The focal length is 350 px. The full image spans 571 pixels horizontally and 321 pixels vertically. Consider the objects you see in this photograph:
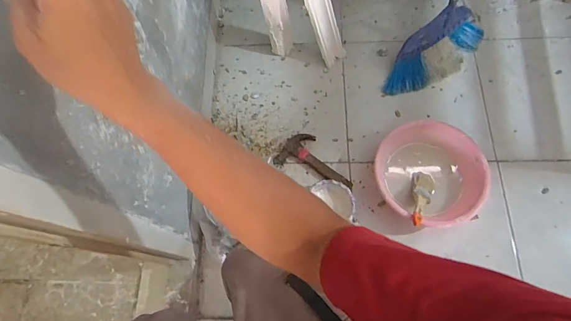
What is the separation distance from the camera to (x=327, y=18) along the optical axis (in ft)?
3.233

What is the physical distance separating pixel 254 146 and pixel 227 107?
0.155 m

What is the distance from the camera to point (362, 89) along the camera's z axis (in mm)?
1060

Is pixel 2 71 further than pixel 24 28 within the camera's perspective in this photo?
Yes

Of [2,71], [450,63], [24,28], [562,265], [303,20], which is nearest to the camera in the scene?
[24,28]

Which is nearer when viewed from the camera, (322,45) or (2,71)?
(2,71)

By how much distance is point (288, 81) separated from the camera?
3.513ft

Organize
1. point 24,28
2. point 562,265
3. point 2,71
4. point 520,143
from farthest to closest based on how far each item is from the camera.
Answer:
point 520,143, point 562,265, point 2,71, point 24,28

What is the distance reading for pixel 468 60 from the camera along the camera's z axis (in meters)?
1.056

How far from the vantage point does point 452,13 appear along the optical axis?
0.987 metres

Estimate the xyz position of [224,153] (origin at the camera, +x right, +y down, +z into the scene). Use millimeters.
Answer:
(-55, -6, 317)

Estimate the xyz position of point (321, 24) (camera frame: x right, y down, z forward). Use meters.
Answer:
(0.103, -0.385, 0.985)

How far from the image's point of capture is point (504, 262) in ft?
2.802

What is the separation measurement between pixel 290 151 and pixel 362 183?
21.8cm

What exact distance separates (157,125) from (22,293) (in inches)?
37.11

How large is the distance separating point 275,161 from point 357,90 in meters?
0.339

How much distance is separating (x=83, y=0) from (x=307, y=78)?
86.5 centimetres

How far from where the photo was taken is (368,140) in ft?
3.281

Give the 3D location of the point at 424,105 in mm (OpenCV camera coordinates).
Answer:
(409, -162, 1023)

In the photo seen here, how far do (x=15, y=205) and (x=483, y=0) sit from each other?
4.293 feet

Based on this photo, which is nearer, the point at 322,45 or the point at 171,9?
the point at 171,9

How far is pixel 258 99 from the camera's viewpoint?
1059 mm

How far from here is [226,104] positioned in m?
1.057
